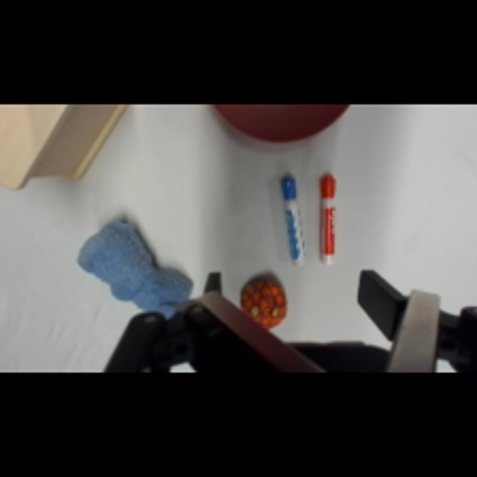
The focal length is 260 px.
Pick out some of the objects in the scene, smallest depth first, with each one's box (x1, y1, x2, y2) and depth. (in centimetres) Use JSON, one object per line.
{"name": "beige plastic container", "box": [0, 104, 128, 190], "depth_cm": 22.8}
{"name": "blue cloth", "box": [79, 219, 194, 317], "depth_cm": 30.5}
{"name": "red bowl", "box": [215, 104, 349, 143], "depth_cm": 31.2}
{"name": "red marker", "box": [322, 175, 336, 264], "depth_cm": 33.5}
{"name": "orange patterned ball", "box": [241, 279, 287, 330], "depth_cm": 34.5}
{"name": "blue marker", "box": [281, 175, 305, 266], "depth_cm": 35.1}

